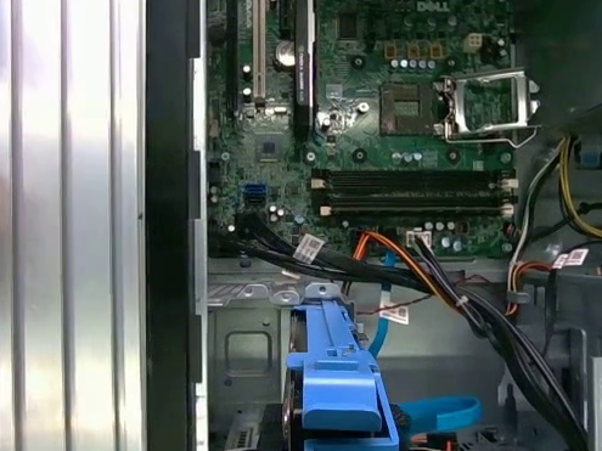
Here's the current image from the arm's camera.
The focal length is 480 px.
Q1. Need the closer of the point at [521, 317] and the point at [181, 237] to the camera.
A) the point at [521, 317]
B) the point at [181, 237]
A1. B) the point at [181, 237]

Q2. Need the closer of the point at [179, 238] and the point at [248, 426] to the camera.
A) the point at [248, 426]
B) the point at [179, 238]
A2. B) the point at [179, 238]

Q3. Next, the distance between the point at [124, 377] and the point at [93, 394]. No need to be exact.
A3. 3cm

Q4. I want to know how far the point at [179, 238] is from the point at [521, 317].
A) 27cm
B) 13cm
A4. A) 27cm

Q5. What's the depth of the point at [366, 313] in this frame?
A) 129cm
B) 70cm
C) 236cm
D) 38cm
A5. D) 38cm

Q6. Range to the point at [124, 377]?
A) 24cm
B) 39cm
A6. B) 39cm

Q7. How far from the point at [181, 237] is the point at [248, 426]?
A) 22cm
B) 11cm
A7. A) 22cm

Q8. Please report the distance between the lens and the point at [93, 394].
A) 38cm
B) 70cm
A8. A) 38cm

